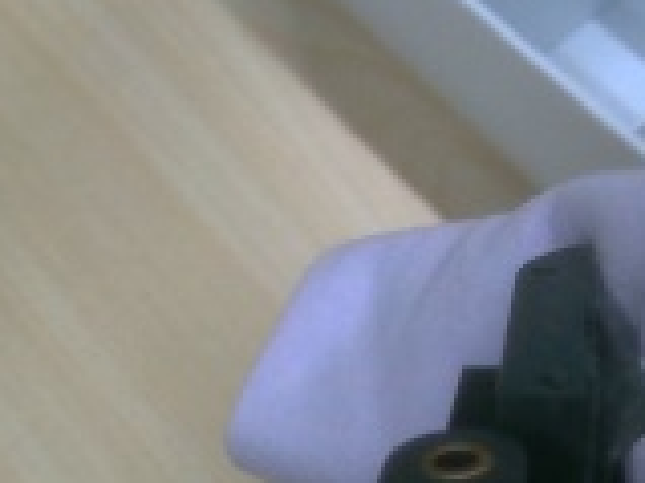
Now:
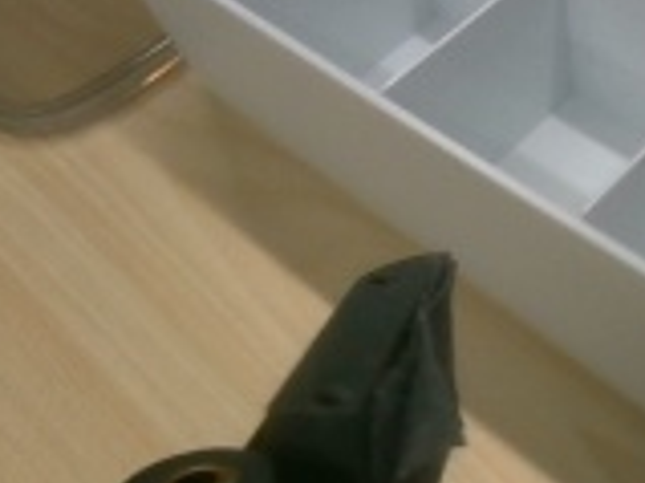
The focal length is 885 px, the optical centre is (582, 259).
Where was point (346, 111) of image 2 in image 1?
[445, 11]
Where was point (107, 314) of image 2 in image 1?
[187, 148]
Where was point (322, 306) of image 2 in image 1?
[381, 166]
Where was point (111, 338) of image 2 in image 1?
[191, 170]
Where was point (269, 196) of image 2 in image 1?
[334, 59]
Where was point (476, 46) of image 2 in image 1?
out of view
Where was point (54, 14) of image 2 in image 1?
out of view
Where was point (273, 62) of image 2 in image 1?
out of view
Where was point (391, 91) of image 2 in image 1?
out of view
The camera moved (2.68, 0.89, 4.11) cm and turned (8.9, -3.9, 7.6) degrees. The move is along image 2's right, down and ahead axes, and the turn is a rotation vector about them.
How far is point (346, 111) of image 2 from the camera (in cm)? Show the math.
Match in image 1: (445, 11)
Lens distortion: small
Without the rotation = (445, 11) rotated by (-8.9, 3.9, -7.6) degrees = (488, 171)
Parallax in x = 488 - 346 = 142 px
Pixels from centre = 488 - 582 = -94 px
Depth = (focal length * move right - pixels from centre * move ahead) / parallax = (885 * 2.68 - (-94) * 4.11) / 142 = (2371.8 - (-386.34)) / 142 = 2758.14 / 142 = 19.4 cm
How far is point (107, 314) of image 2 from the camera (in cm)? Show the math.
Match in image 1: (187, 148)
Lens distortion: small
Without the rotation = (187, 148) rotated by (-8.9, 3.9, -7.6) degrees = (256, 334)
Parallax in x = 256 - 107 = 149 px
Pixels from centre = 256 - 582 = -326 px
Depth = (focal length * move right - pixels from centre * move ahead) / parallax = (885 * 2.68 - (-326) * 4.11) / 149 = (2371.8 - (-1339.86)) / 149 = 3711.66 / 149 = 24.9 cm
